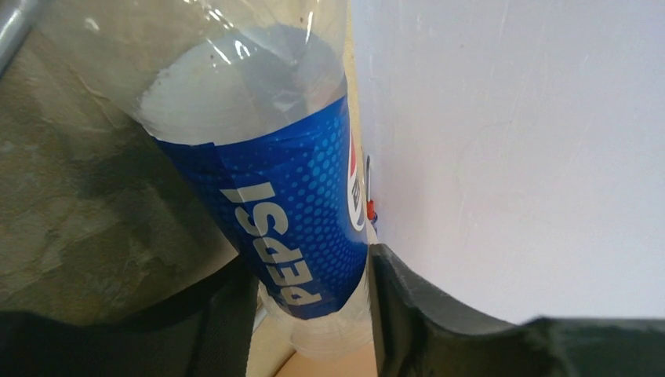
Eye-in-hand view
How far off is point (514, 242) from whoever took this picture? (Unit: centimeters)
Answer: Approximately 33.4 centimeters
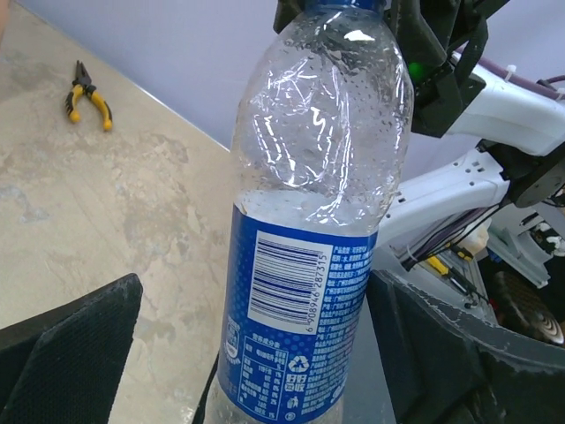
How far off is point (553, 129) from whoever took this picture? (Unit: centimeters)
Answer: Approximately 38.9 centimeters
